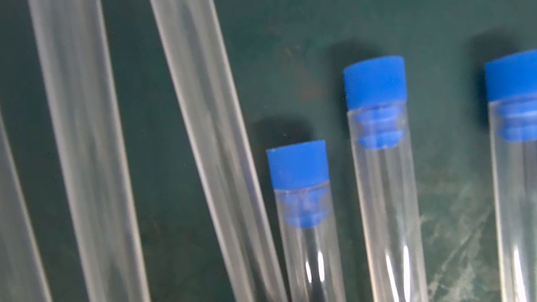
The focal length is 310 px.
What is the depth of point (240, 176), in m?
0.085
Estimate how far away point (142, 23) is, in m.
0.080
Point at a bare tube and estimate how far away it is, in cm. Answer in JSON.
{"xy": [245, 253], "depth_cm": 8.5}
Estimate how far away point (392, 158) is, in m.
0.085
